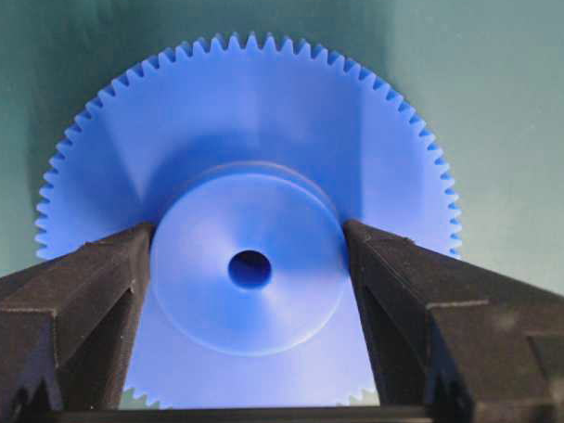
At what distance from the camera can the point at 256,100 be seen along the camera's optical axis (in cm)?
16.2

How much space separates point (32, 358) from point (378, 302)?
0.075 metres

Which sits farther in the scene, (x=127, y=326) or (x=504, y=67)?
(x=504, y=67)

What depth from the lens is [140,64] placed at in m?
0.161

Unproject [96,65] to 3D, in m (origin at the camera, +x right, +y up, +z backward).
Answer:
(-0.055, 0.043, -0.173)

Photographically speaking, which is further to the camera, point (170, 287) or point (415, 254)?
point (170, 287)

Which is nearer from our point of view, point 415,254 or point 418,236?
point 415,254

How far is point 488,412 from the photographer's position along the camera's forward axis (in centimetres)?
7.6

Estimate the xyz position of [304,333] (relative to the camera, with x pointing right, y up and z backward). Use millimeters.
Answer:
(7, -36, -173)

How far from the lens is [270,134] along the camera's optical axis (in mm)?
165

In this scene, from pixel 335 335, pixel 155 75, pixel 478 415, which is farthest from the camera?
pixel 335 335

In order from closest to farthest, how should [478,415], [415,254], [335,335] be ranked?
[478,415]
[415,254]
[335,335]

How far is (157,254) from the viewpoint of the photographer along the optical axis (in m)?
0.164

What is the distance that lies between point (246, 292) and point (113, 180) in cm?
5.0

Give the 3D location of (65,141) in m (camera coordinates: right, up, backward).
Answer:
(-0.062, 0.020, -0.166)

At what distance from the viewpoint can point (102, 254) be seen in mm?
129

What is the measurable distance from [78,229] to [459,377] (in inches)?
4.83

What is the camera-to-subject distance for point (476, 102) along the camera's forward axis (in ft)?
0.605

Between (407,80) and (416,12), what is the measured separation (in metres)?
0.020

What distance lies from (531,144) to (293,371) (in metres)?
0.105

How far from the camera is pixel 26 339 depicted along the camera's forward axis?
0.294ft

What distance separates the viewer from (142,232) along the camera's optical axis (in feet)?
0.489
